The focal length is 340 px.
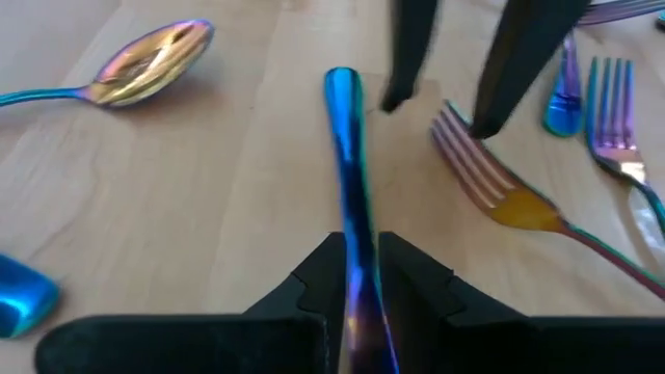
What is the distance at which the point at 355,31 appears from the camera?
0.200 m

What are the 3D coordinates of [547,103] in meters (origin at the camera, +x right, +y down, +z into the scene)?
(0.114, -0.047, 0.179)

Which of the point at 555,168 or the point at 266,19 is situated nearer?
the point at 555,168

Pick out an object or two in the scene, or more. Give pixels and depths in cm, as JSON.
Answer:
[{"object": "shaft", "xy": [354, 224], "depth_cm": 12.5}, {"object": "coppery spoon", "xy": [156, 57], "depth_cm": 14.9}]

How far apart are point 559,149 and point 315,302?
0.512ft

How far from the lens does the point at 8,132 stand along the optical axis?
0.141 metres

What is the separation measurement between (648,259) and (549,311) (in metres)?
0.053

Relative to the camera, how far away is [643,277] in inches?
4.67

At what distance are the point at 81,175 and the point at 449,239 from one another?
148mm

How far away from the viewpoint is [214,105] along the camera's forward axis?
0.522 feet

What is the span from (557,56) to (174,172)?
0.225 meters

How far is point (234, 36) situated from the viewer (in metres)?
0.188

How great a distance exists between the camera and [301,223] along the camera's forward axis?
13.0cm

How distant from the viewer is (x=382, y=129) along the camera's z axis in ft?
0.524

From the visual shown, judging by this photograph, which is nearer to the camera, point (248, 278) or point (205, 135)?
point (248, 278)

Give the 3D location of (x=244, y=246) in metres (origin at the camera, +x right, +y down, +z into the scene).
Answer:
(-0.033, 0.021, 0.123)

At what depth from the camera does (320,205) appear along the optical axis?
0.134 metres

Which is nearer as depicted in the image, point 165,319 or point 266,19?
point 165,319
